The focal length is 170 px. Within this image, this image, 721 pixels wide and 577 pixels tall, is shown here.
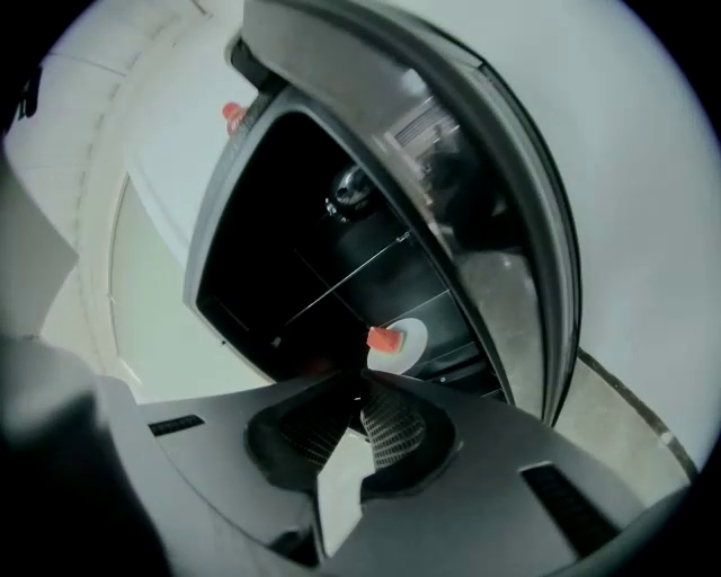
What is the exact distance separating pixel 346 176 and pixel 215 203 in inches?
5.26

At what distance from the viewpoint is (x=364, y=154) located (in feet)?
0.30

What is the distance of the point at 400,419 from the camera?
6.8cm

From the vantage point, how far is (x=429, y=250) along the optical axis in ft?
0.39

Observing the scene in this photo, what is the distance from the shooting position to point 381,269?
1.498ft

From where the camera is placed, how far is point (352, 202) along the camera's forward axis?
0.505ft

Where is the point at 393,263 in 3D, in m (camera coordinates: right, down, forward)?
(0.090, -0.063, 0.440)

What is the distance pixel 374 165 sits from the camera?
0.308ft

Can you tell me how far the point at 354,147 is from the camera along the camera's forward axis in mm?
89

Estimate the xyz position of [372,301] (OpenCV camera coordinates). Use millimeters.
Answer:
(39, 44, 511)

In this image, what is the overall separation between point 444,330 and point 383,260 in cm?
30.1

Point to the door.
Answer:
(496,170)

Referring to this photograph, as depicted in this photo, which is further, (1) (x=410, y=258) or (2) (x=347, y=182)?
(1) (x=410, y=258)

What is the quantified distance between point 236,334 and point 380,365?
11.59 inches

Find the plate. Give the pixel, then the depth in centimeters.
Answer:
[408,339], 35.3 centimeters

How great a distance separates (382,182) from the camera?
0.326 feet

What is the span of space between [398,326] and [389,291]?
117 mm

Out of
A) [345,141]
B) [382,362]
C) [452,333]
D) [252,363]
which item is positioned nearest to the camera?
[345,141]

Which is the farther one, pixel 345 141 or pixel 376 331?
pixel 376 331
